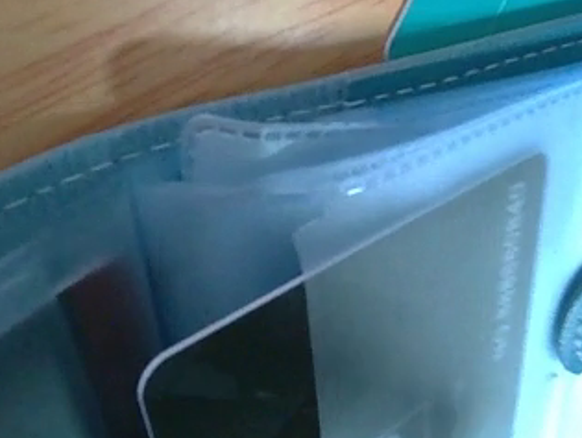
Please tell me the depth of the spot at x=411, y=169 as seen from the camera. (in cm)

7.3 centimeters

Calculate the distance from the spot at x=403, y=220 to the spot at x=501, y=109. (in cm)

1.7 centimeters

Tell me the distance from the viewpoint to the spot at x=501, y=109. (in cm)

7.8 centimeters

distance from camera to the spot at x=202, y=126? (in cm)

7.1 centimeters

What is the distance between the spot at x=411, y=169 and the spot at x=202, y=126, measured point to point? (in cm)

2.1 centimeters

